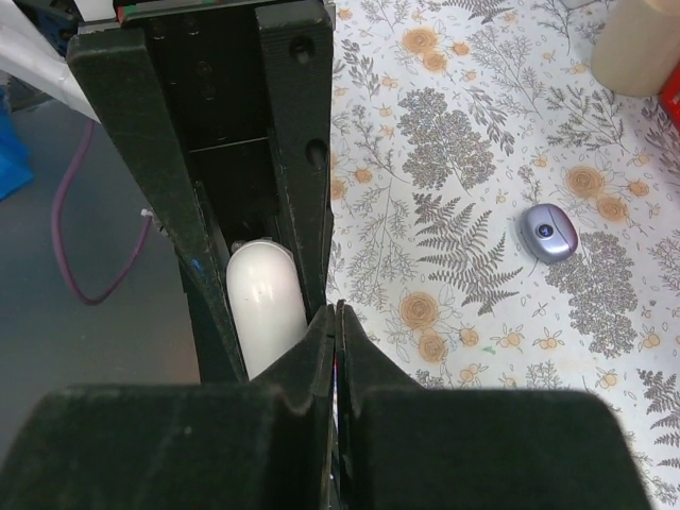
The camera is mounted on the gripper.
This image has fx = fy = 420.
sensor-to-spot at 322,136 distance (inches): 5.4
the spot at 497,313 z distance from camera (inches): 17.0
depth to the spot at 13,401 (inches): 18.5
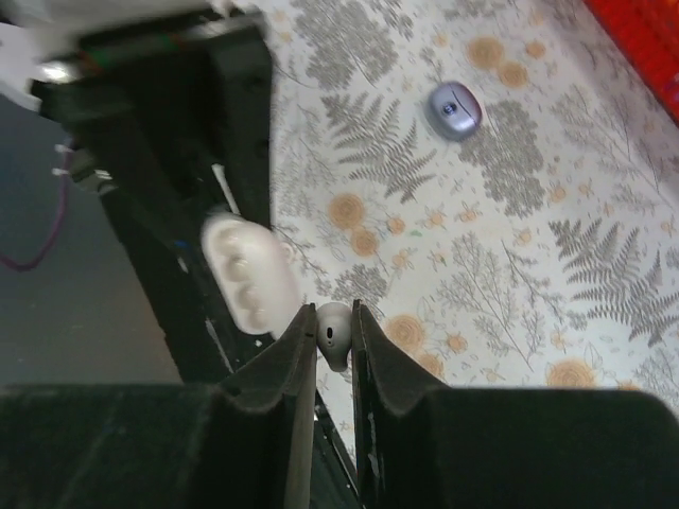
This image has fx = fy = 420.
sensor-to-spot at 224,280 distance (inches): 7.8
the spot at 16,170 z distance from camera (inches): 20.2
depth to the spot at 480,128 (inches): 18.0
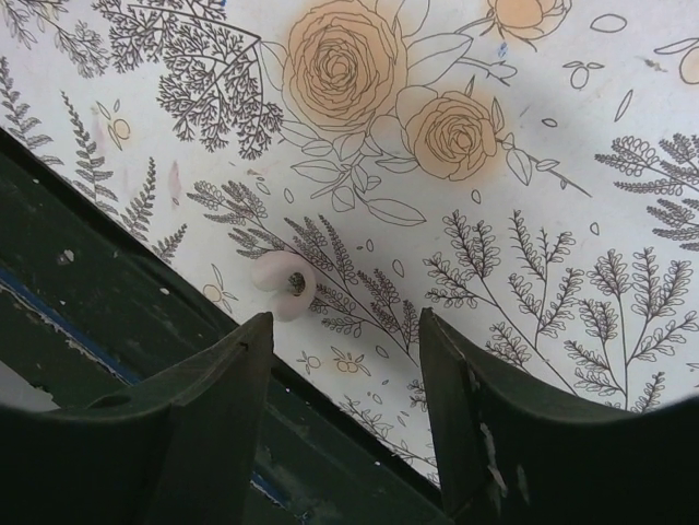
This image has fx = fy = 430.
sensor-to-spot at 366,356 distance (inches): 6.8
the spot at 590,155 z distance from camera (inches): 5.0
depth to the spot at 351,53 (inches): 5.2
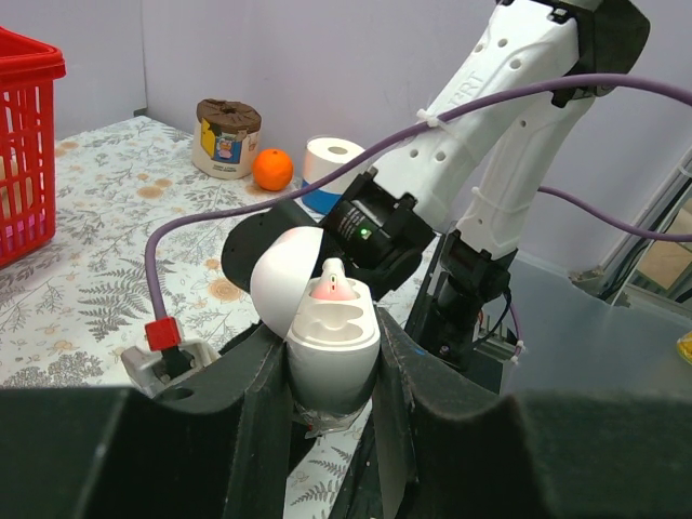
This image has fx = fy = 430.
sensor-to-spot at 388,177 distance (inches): 13.4
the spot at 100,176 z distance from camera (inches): 28.0
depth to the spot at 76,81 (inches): 31.1
